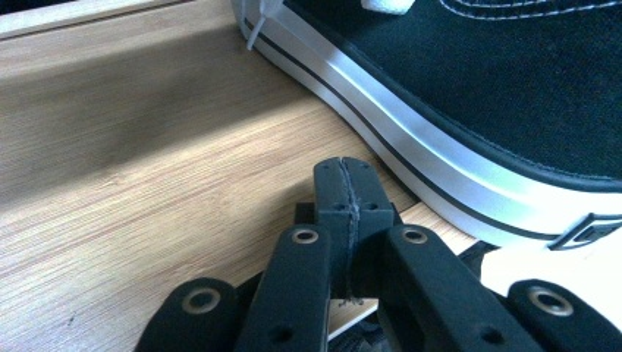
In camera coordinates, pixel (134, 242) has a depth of 4 in.
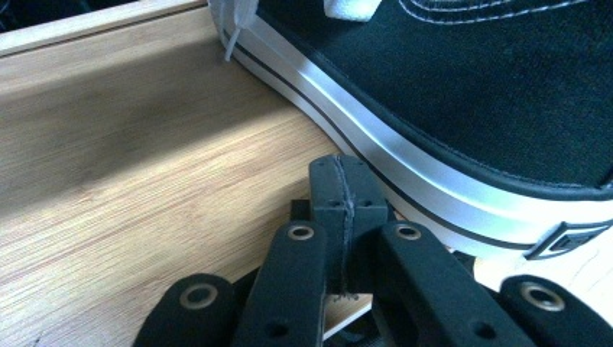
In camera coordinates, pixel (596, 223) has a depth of 3 in.
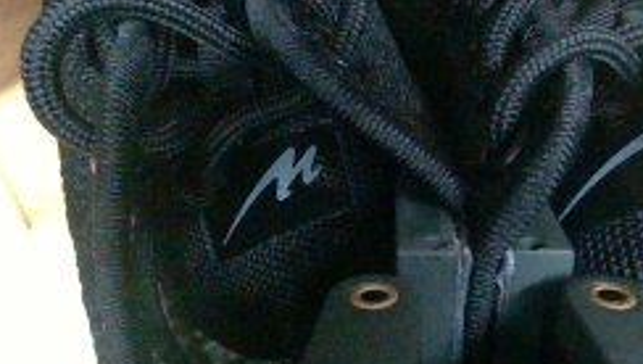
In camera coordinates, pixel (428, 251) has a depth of 3 in.
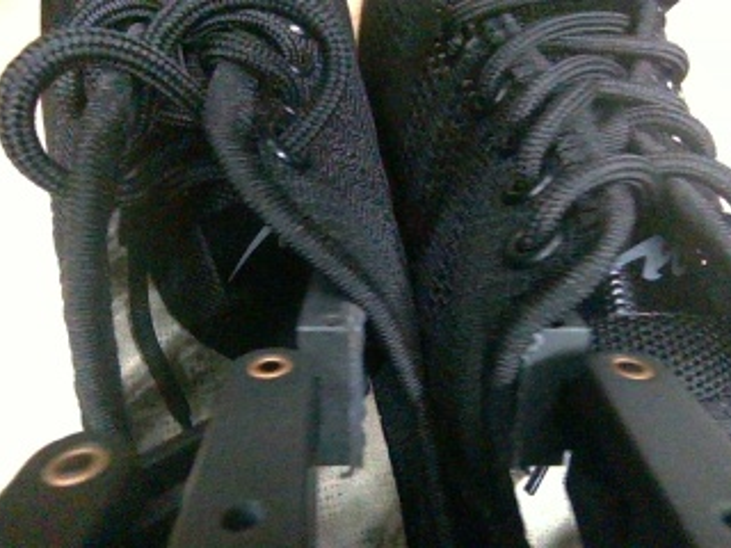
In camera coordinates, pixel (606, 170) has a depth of 3 in.
